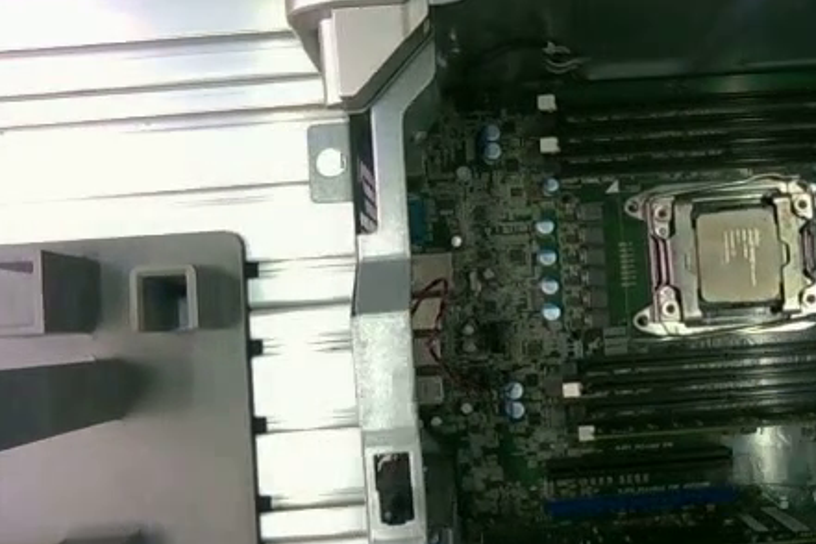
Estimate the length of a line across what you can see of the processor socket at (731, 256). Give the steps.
True span ≈ 8.1 cm
Edge pixels: (650, 263), (815, 250)
Span in the image = √((815 - 650)² + (263 - 250)²) = 166 px
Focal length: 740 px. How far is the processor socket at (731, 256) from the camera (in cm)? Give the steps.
Distance = focal length · true span / span in the image = 740 · 8.1 / 166 = 36.1 cm
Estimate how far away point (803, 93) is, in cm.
36.0
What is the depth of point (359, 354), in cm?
20.5
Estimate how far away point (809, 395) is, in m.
0.355
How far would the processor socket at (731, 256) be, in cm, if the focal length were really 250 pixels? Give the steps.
Distance = focal length · true span / span in the image = 250 · 8.1 / 166 = 12.2 cm
